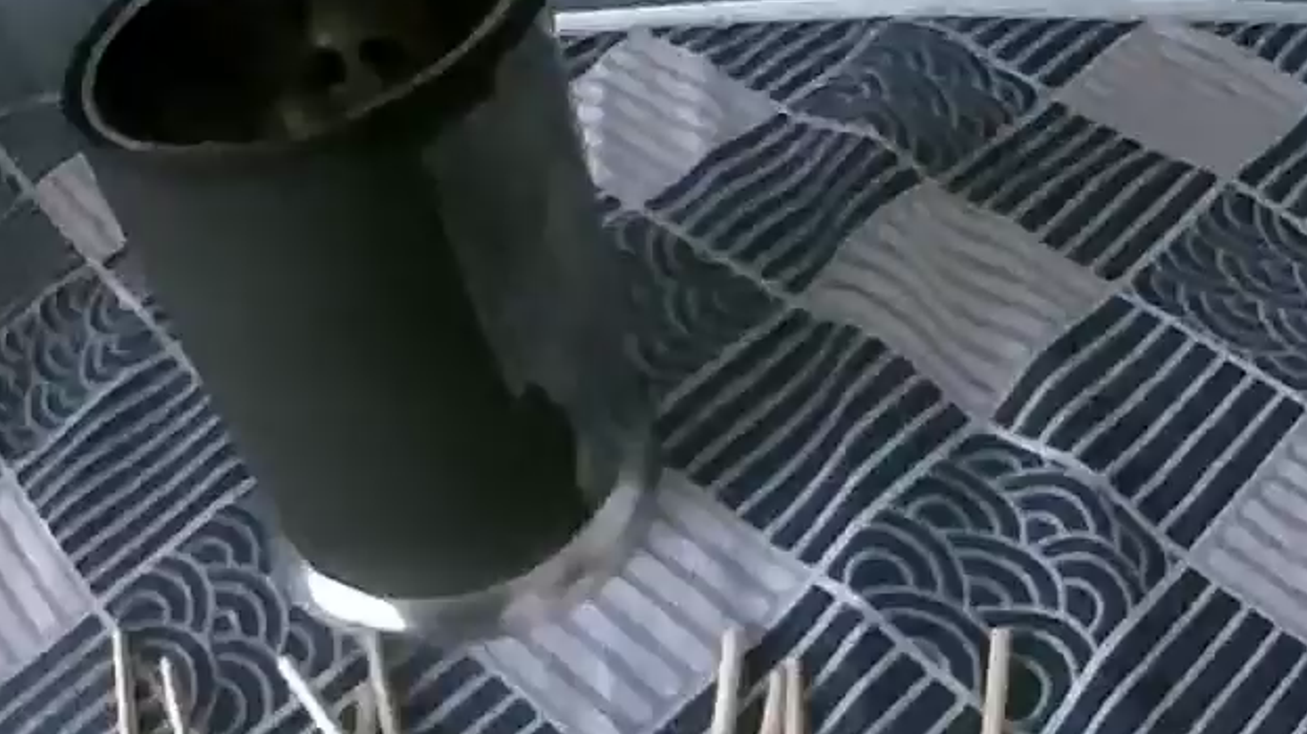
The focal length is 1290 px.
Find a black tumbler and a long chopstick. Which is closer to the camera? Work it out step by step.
Black tumbler: at (332, 137), depth ≈ 22.3 cm
Long chopstick: at (997, 676), depth ≈ 32.0 cm
Compare the depths: 22.3 < 32.0
Closer: black tumbler
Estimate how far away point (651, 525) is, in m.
0.362
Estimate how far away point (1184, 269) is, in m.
0.404
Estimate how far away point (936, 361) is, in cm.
38.4
